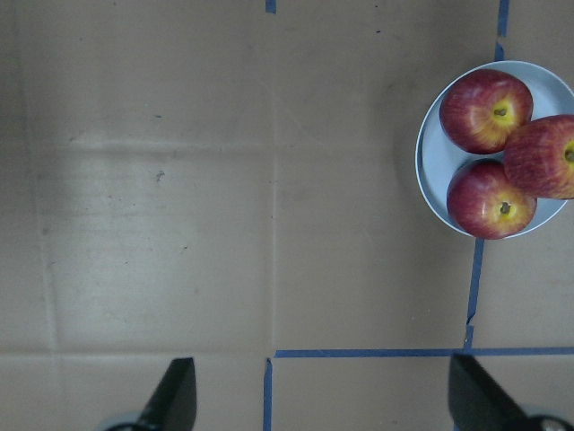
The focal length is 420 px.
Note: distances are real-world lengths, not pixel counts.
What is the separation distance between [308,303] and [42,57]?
376mm

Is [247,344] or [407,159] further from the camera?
[247,344]

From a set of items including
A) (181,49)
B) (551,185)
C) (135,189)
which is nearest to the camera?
(551,185)

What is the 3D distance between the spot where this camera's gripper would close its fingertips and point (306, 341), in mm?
339

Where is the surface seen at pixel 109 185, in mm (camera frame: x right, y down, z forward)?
(-188, -33, 438)

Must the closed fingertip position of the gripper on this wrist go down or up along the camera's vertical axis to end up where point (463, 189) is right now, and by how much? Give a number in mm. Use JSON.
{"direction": "up", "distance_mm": 84}

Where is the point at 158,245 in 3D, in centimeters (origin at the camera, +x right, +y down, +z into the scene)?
(-14.2, 3.1, 45.4)

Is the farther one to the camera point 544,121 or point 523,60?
point 523,60

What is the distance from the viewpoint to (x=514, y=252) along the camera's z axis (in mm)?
476

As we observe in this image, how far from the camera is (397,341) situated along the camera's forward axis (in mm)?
494

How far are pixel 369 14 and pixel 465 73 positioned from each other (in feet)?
0.367

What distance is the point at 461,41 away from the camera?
0.424 metres

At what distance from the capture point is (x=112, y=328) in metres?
0.471

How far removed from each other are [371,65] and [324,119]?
72mm

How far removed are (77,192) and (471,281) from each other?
0.447 meters

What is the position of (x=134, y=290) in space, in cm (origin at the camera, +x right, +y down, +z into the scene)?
(-17.1, 8.2, 46.3)

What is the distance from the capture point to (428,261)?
0.474 m

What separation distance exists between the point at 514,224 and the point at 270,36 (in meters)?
0.297

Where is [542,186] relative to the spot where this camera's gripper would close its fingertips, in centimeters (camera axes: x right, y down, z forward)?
(20.0, -8.3, 18.7)

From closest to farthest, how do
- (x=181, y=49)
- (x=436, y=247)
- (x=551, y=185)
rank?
1. (x=551, y=185)
2. (x=181, y=49)
3. (x=436, y=247)

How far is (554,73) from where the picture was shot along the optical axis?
43.5 centimetres

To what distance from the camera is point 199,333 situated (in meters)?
0.479

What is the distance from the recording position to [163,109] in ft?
1.392

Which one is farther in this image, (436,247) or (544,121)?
(436,247)

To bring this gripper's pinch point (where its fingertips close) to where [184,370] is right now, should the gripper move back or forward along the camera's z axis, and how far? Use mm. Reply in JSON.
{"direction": "back", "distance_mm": 26}

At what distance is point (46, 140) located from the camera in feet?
1.392
